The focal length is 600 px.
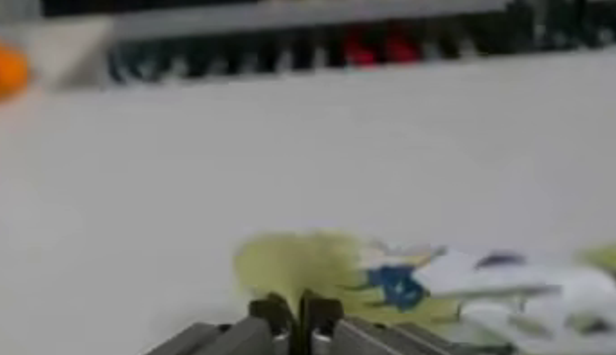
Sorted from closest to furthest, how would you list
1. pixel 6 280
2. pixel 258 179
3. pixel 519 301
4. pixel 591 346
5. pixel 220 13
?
pixel 591 346 < pixel 519 301 < pixel 6 280 < pixel 258 179 < pixel 220 13

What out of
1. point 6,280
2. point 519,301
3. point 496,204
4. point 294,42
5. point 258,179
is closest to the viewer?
point 519,301

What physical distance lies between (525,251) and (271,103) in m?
0.270

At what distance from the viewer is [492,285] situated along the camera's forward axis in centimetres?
33.0

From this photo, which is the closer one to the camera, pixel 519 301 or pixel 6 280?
pixel 519 301

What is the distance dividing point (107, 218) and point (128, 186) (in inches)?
1.63

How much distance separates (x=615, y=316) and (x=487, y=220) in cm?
9.3

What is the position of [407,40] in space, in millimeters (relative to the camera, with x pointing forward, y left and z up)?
(1197, -196, 273)

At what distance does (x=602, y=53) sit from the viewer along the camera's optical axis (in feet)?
1.885

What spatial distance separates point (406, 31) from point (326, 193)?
88.8cm

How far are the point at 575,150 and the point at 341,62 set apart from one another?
79.0 centimetres

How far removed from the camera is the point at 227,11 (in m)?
1.040

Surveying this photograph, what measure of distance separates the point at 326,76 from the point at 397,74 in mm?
67

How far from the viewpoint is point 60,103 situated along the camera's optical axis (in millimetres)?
578

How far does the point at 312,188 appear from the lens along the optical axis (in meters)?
0.420

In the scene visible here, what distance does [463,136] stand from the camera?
1.530 ft

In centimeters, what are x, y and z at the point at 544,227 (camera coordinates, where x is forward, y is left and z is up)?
(36.8, -14.1, -3.0)

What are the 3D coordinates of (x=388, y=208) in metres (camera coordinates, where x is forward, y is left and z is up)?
(0.394, -0.051, -0.020)

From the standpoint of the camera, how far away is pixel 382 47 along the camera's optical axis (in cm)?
116.7

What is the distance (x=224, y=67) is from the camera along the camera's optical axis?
3.984ft

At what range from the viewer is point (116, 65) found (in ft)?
4.049

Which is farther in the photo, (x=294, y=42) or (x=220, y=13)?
(x=294, y=42)

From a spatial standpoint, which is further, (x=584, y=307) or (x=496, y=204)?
(x=496, y=204)
